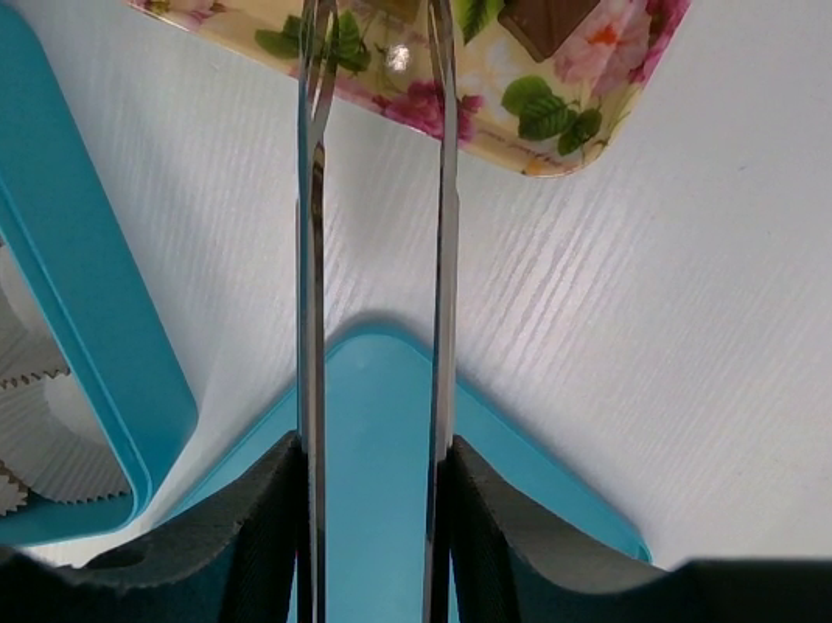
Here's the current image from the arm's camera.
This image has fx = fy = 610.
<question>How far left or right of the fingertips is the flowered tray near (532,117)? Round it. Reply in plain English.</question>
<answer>Looks like 0.05 m to the right.</answer>
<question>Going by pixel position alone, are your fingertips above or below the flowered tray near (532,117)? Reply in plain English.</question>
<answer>The fingertips appear below the flowered tray near (532,117) in the frame.</answer>
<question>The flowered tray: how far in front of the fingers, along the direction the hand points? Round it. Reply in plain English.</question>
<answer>About 0.11 m along the axis.</answer>
